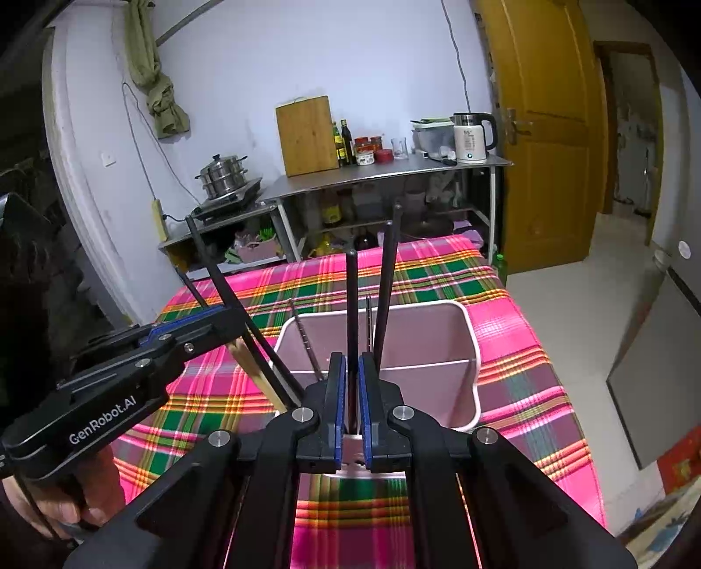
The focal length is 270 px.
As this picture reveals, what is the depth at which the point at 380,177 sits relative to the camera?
107.2 centimetres

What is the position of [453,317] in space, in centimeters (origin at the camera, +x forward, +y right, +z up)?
(20.7, 8.4, -1.9)

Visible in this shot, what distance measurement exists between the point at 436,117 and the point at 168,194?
164.4 centimetres

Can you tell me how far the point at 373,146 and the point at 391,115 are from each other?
0.23 metres

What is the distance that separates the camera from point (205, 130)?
1283 millimetres

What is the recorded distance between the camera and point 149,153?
3.497 feet

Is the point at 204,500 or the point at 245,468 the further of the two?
the point at 245,468

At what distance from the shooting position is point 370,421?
0.08m

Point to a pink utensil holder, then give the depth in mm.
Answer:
(430,342), 226 mm

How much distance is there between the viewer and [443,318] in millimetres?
212

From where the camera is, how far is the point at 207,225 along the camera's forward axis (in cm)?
118.5

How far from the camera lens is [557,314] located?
3.777ft

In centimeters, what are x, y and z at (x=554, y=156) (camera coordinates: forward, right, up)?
(100.7, 111.7, 75.7)

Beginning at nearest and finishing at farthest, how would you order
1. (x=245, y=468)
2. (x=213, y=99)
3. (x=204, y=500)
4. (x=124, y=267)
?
1. (x=204, y=500)
2. (x=245, y=468)
3. (x=124, y=267)
4. (x=213, y=99)

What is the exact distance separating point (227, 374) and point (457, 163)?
1.20m

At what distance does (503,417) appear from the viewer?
23.7 cm

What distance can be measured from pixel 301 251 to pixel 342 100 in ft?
2.96

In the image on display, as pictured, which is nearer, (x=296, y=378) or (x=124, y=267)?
(x=296, y=378)

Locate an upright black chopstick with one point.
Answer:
(352,289)
